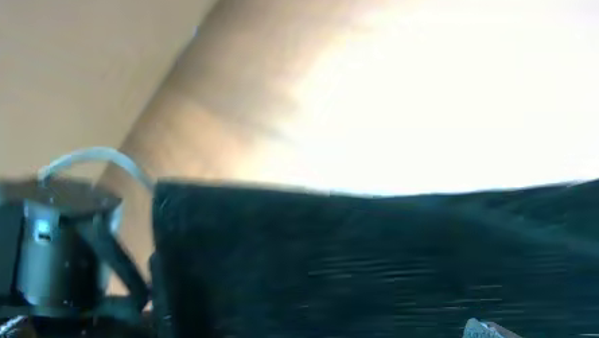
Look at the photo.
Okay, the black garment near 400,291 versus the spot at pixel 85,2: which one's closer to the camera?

the black garment near 400,291

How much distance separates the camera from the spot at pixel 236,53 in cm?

approx. 60.5 centimeters

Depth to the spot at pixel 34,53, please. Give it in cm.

approx. 59.9 centimeters

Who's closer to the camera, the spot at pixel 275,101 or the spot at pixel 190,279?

the spot at pixel 190,279

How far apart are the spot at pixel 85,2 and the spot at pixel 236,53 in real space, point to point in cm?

approx. 23.7 centimeters

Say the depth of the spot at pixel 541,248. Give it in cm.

approx. 25.3 centimeters

